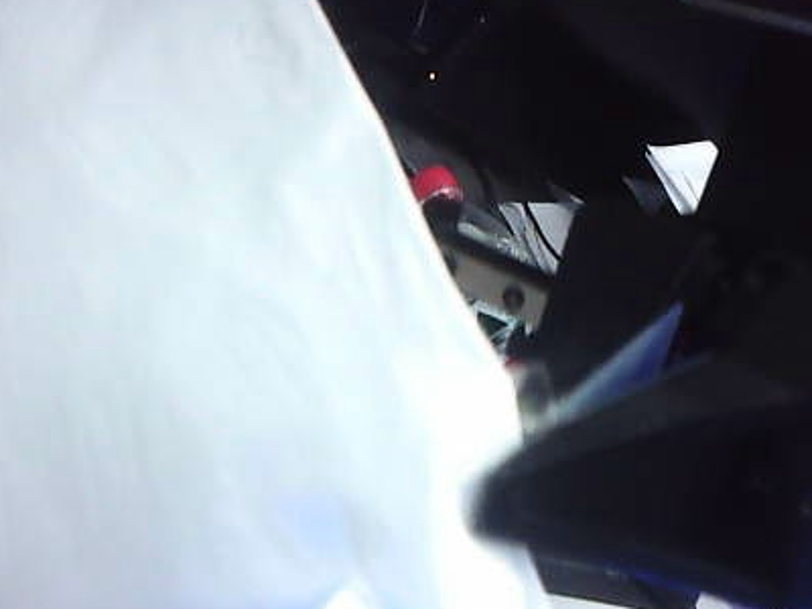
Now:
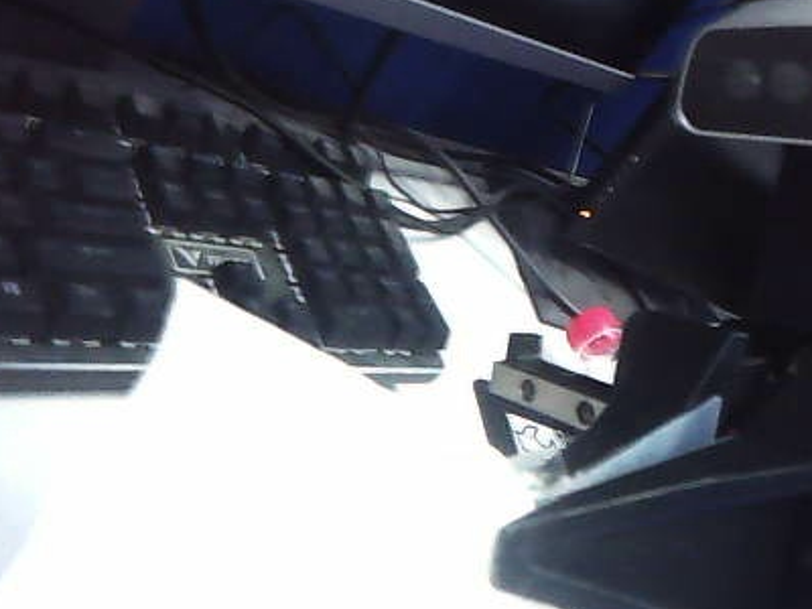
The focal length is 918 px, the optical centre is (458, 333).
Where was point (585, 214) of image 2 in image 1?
[431, 76]
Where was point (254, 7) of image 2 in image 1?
out of view
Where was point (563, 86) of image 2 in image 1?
out of view
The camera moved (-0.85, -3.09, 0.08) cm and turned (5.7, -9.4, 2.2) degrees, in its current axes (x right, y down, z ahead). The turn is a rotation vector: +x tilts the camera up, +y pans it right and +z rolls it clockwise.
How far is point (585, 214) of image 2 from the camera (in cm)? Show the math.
In image 1: (431, 76)
Lens distortion: small
Corrected for the turn = (431, 76) rotated by (-5.7, 9.4, -2.2) degrees = (573, 169)
Parallax in y = 169 − 214 = -45 px
Pixels from centre = 169 − 333 = -164 px
Depth = (focal length × move down − pixels from centre × move ahead) ÷ parallax = (918 × (-3.09) − (-164) × 0.08) ÷ (-45) = (-2836.62 − (-13.12)) ÷ (-45) = -2823.5 ÷ (-45) = 62.7 cm
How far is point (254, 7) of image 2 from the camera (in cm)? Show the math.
In image 1: out of view, so can't triangulate
Estimated depth ≈ 53.1 cm
